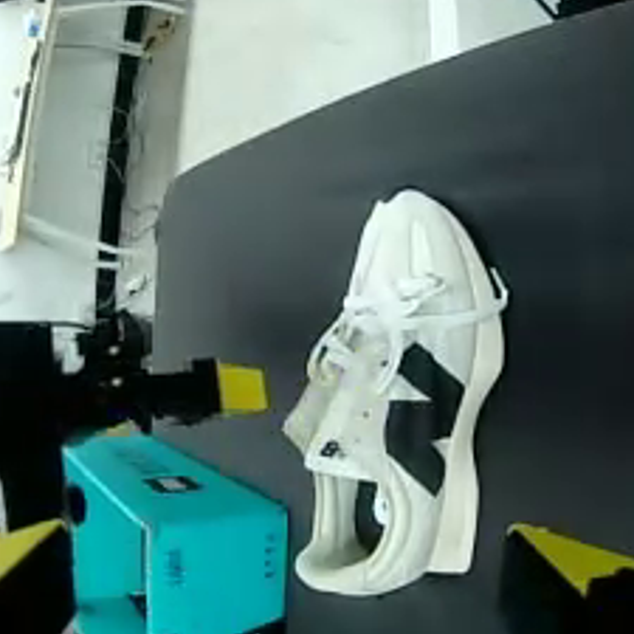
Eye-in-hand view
As for the teal shoebox and the shoe at (429, 271), the farther away is the teal shoebox.
The shoe at (429, 271) measures 12 centimetres across.
The segment joining the shoe at (429, 271) and the teal shoebox at (173, 545) has a length of 34 centimetres.
